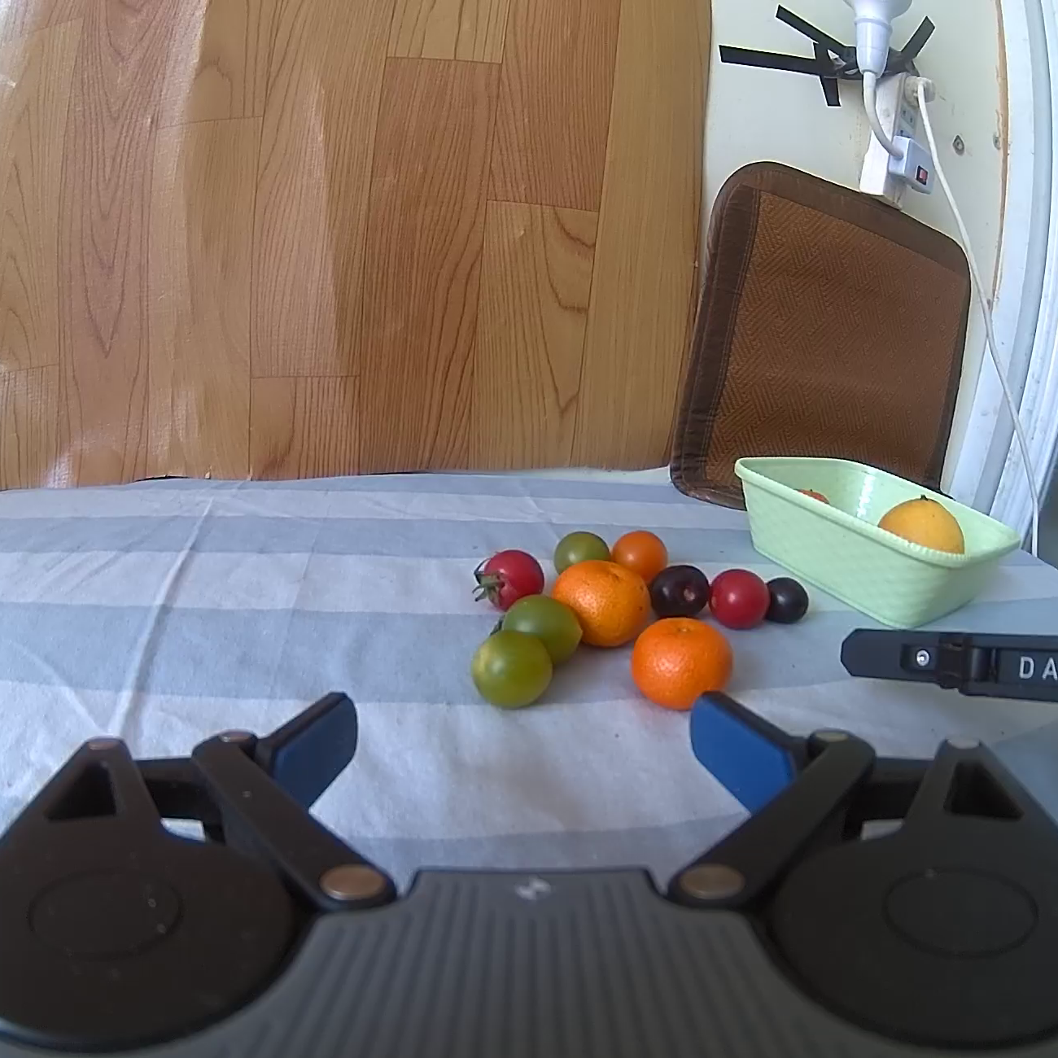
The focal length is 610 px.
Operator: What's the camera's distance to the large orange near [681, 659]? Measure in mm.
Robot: 213 mm
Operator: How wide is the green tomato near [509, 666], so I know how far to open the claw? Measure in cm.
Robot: 3 cm
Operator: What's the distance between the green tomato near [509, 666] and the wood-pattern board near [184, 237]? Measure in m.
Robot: 0.41 m
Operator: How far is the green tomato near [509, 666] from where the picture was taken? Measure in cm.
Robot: 21 cm
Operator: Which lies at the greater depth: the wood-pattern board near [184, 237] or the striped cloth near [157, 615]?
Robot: The wood-pattern board
